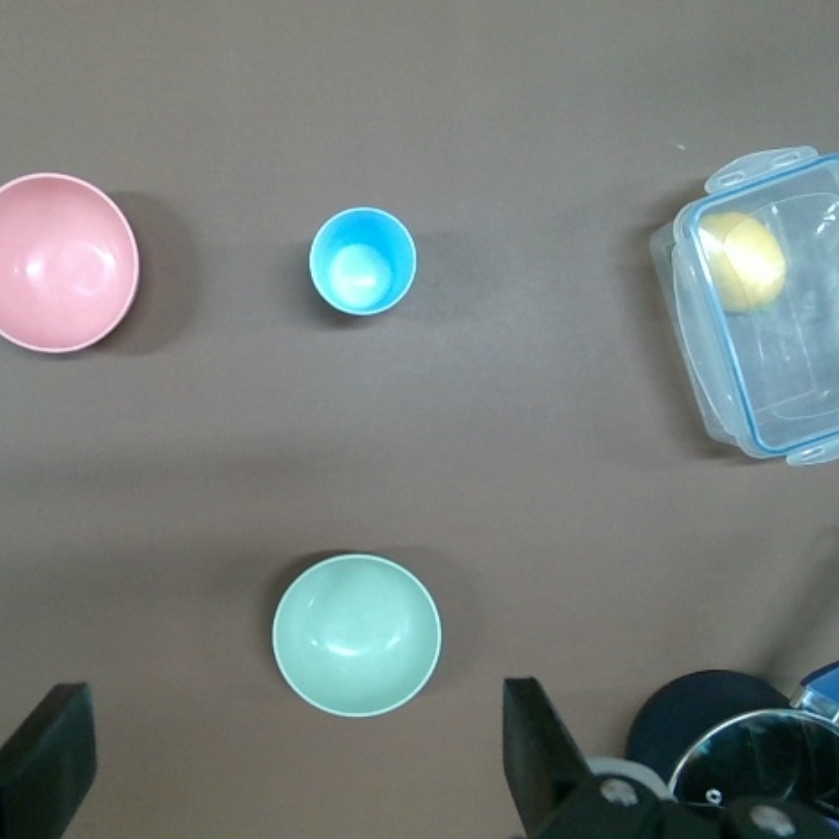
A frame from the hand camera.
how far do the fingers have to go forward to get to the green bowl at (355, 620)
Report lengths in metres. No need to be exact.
about 0.42 m
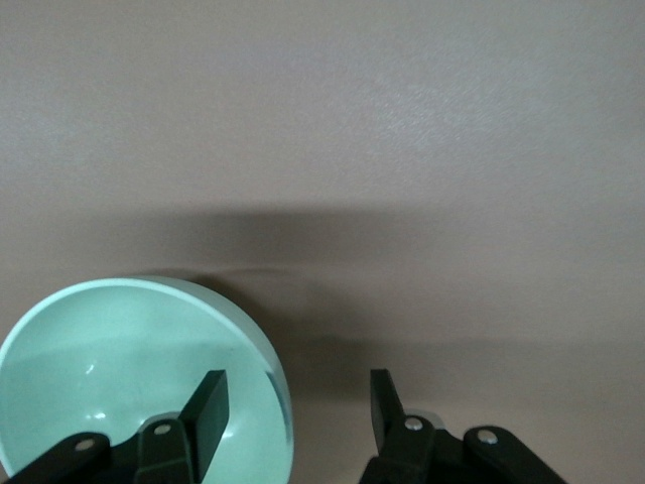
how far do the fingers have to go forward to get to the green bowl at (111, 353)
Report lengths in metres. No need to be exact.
about 0.04 m
